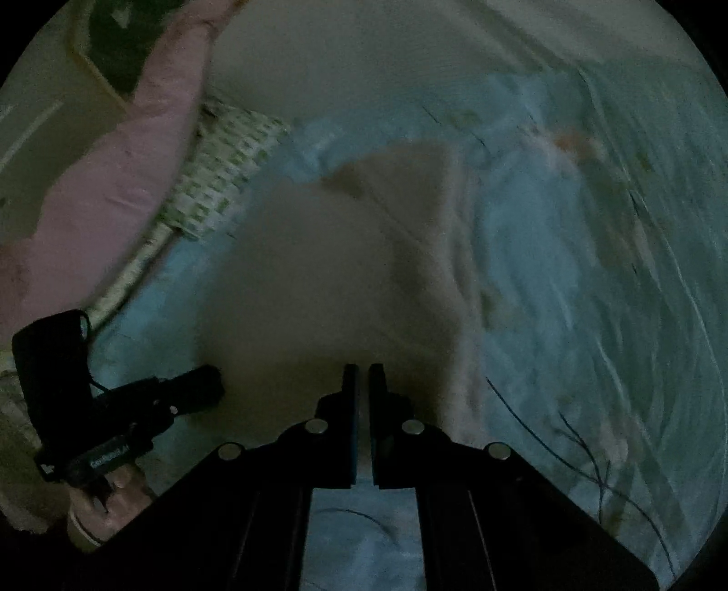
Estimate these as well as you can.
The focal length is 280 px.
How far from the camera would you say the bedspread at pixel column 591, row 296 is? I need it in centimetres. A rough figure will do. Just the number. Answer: 13
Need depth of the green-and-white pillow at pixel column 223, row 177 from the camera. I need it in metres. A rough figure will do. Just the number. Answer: 0.51
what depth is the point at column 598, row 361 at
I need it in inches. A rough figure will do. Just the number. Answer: 4
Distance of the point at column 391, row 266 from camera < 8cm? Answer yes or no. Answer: No.
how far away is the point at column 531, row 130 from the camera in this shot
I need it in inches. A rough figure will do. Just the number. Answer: 9
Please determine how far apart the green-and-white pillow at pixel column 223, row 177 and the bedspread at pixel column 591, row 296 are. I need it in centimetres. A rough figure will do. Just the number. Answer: 64
